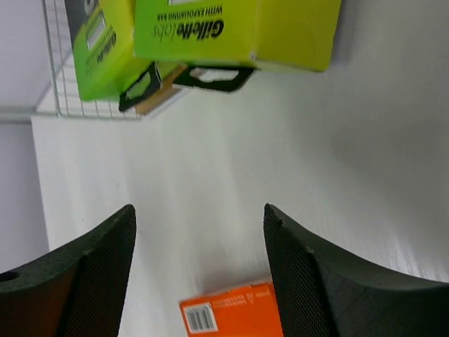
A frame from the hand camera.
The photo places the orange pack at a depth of 206 mm.
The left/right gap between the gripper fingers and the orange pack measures 21 mm to the right.
